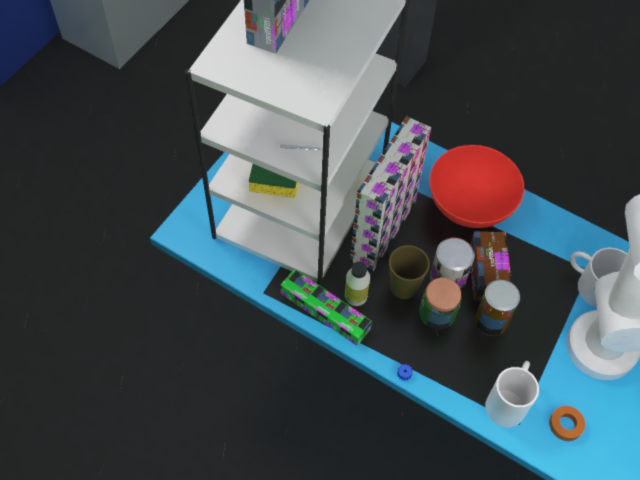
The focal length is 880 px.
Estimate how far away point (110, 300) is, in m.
2.676
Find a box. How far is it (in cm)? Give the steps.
Location: (326, 307)
Edge pixels: (285, 279), (365, 334)
Apparent span = √((365 − 285)² + (334 − 279)²) = 97 px
Actual span ≈ 19.6 cm
Distance = focal length × actual span ÷ apparent span = 880 × 19.6 ÷ 97 = 177.8 cm
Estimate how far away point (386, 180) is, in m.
1.609
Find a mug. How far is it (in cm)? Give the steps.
Location: (515, 393)
Edge pixels: (496, 382), (531, 405)
Apparent span = √((531 − 496)² + (405 − 382)²) = 42 px
Actual span ≈ 7.7 cm
Distance = focal length × actual span ÷ apparent span = 880 × 7.7 ÷ 42 = 161.3 cm
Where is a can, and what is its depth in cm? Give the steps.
Location: (453, 261)
Edge pixels: (448, 278), (459, 238)
Apparent span = √((459 − 448)² + (278 − 238)²) = 41 px
Actual span ≈ 8.1 cm
Distance = focal length × actual span ÷ apparent span = 880 × 8.1 ÷ 41 = 173.9 cm
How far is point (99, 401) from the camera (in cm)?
251.1
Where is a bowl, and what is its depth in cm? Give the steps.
Location: (476, 186)
Edge pixels: (430, 186), (523, 186)
Apparent span = 523 − 430 = 93 px
Actual span ≈ 19.5 cm
Distance = focal length × actual span ÷ apparent span = 880 × 19.5 ÷ 93 = 184.5 cm
